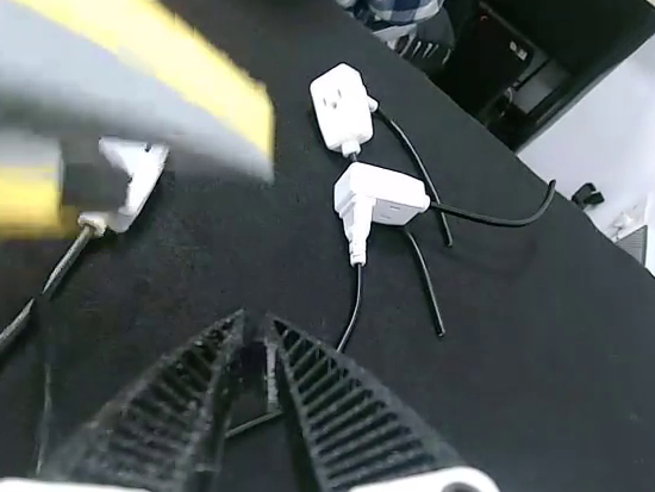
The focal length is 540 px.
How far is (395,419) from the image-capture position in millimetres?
91

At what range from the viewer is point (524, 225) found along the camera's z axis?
14.78 inches

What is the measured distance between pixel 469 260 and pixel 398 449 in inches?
10.57

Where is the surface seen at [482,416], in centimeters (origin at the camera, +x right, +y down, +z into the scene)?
(7.9, 8.7, 28.1)

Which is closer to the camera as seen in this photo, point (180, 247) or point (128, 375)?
point (128, 375)

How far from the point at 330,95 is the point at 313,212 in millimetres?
83

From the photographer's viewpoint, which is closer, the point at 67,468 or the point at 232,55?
the point at 67,468

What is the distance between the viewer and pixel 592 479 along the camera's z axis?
0.289 metres

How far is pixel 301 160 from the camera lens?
326 mm

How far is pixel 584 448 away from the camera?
298mm

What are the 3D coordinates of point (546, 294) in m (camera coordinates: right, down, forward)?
(0.139, 0.031, 0.354)

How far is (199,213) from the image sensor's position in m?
0.273

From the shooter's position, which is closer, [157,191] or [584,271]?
[157,191]

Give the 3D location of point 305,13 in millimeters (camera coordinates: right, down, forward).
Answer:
(-17, -179, 416)

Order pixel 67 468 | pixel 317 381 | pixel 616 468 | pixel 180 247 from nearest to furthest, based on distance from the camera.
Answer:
1. pixel 67 468
2. pixel 317 381
3. pixel 180 247
4. pixel 616 468

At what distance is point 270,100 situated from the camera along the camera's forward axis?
344mm

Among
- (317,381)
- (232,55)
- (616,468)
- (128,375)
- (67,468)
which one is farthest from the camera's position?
(232,55)

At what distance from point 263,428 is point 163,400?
0.148m

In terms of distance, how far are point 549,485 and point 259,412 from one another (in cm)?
15.3

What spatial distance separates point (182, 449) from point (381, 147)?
30.6 centimetres

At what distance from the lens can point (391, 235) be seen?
324 mm

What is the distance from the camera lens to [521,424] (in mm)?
289

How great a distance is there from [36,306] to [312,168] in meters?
0.171
